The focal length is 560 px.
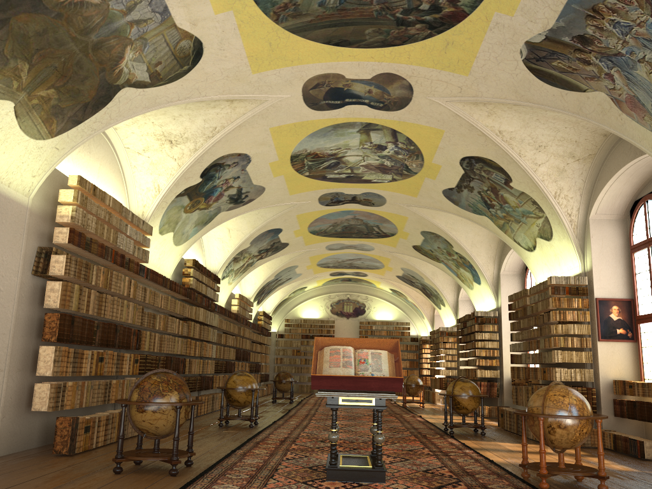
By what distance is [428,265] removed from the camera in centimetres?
2805

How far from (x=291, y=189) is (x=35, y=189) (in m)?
9.62

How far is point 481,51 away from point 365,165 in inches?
273

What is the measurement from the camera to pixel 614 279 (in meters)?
13.2

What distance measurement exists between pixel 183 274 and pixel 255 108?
23.2ft

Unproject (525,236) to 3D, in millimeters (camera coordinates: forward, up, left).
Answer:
(16078, 548, -5685)

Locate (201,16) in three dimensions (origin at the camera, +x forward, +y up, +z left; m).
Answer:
(9.11, 3.86, 2.01)

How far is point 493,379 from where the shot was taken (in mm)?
21490

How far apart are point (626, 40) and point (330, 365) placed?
6.41 m

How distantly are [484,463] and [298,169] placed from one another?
10.0 m

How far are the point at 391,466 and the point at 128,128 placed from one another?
8995 mm

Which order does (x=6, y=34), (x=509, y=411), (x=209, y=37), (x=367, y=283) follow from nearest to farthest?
(x=6, y=34) < (x=209, y=37) < (x=509, y=411) < (x=367, y=283)

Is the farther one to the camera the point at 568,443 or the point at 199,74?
the point at 199,74

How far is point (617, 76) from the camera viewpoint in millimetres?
8997

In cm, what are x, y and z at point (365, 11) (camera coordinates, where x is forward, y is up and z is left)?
(961, 415, -67)

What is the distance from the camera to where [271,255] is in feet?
84.0

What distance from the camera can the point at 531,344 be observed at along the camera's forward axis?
14634 mm

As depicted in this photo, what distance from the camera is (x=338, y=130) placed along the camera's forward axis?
566 inches

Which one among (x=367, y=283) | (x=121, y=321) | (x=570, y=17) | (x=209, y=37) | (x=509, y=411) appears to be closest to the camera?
(x=570, y=17)

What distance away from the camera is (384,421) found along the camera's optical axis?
17.2 metres

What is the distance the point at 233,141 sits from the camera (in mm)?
13692

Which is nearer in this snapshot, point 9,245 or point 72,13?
point 72,13

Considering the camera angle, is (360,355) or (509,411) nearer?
(360,355)
